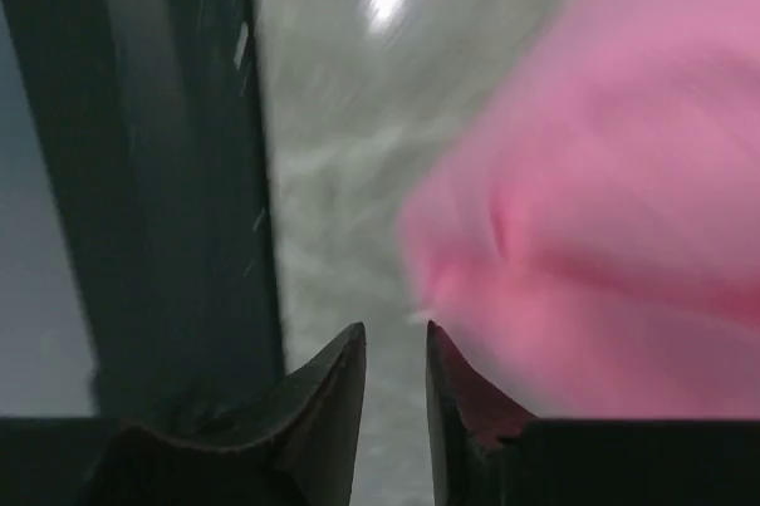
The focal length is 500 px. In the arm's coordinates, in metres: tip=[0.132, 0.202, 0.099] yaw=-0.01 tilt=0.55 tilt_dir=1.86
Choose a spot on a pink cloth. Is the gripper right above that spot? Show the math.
Pink cloth: pixel (607, 234)
Spot straight below the gripper: (436, 248)
Offset right in the image ≈ 0.073 m
Offset up in the image ≈ 0.014 m
Image right, in the arm's axes = (cos(yaw), sin(yaw)) = (cos(-0.01), sin(-0.01)) = (1.000, -0.010)
Image up, in the arm's axes = (-sin(yaw), cos(yaw)) = (0.010, 1.000)
Move = offset right * image right + offset up * image up = 0.073 * (1.000, -0.010) + 0.014 * (0.010, 1.000) = (0.073, 0.013) m
New position = tip + move = (0.132, 0.202) + (0.073, 0.013) = (0.205, 0.215) m
Length of the move = sqrt(0.073^2 + 0.013^2) = 0.074 m
Lined up (within 0.02 m)? 0.074 >= 0.02, so no
